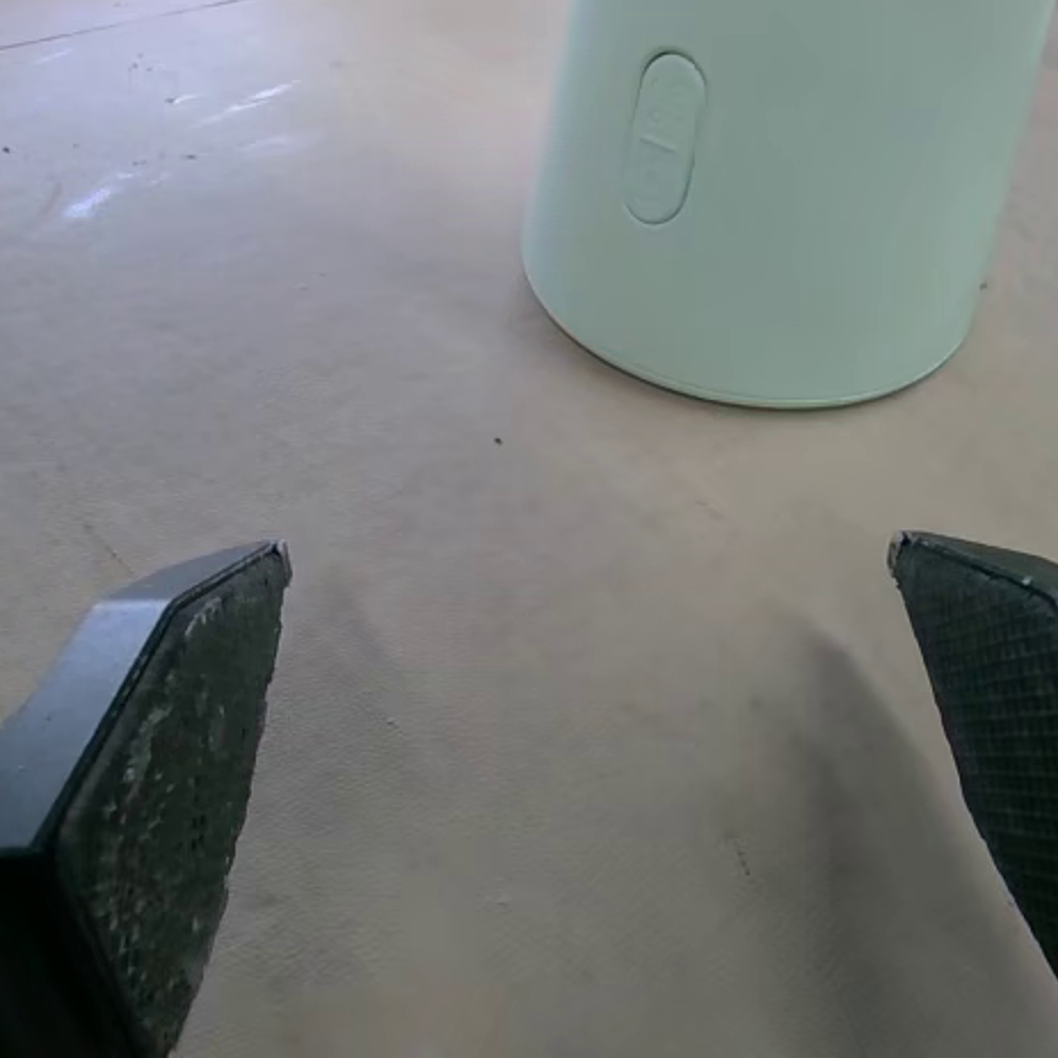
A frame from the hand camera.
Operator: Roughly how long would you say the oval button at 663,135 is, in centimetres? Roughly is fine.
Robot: Roughly 2 cm at its longest.
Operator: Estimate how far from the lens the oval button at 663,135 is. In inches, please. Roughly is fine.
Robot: Approximately 5 in.
